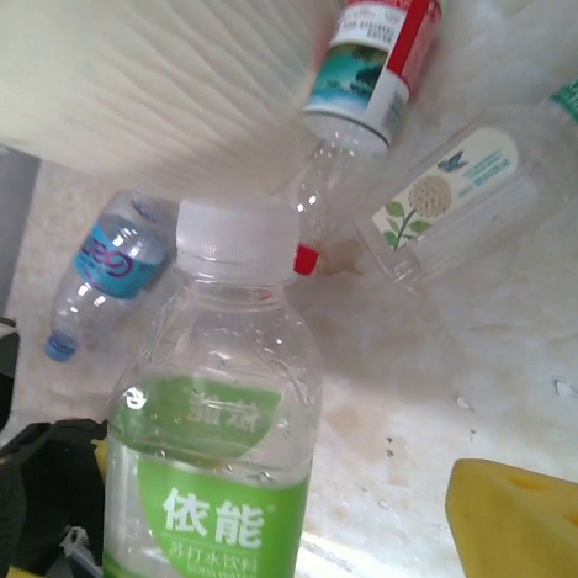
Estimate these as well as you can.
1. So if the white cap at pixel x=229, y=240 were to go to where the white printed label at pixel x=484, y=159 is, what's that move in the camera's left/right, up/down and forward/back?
Right 12.8 centimeters; up 5.6 centimeters; forward 12.1 centimeters
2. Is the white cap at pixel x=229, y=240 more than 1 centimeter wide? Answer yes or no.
Yes
